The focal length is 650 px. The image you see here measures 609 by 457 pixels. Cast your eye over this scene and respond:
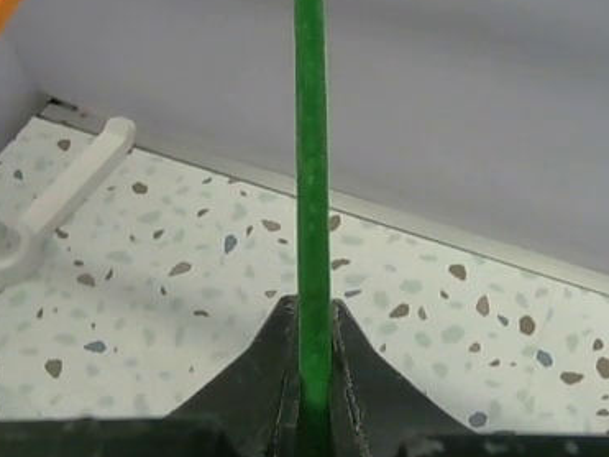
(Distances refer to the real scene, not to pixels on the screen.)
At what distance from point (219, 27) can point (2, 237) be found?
0.276m

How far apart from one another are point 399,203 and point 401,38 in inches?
7.50

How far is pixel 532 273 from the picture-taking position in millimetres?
592

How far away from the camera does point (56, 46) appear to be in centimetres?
69.3

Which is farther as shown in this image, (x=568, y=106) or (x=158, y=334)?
(x=158, y=334)

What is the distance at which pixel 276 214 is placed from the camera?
0.648 meters

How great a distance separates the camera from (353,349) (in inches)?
4.22

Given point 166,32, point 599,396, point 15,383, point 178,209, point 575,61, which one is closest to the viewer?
point 575,61

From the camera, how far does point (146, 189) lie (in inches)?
26.67

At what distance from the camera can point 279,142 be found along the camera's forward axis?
0.652 metres

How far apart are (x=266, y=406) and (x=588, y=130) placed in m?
0.467

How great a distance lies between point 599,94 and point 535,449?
18.84 inches

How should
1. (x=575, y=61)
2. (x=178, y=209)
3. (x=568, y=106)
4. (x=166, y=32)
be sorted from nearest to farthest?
(x=575, y=61)
(x=568, y=106)
(x=166, y=32)
(x=178, y=209)

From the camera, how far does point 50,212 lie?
2.121 feet

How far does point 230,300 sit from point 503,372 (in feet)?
0.813

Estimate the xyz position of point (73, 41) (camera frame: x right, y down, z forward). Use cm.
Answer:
(-24.0, -19.3, 67.4)

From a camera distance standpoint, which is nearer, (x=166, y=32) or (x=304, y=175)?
(x=304, y=175)

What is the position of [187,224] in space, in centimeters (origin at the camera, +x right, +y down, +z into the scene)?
(-11.6, -0.4, 64.8)

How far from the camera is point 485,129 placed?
0.526 m

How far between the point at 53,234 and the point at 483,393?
43.7cm

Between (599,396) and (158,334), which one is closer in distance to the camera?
(599,396)

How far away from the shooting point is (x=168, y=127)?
0.715 m

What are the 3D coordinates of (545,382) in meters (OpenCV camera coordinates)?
(0.201, 0.128, 0.531)
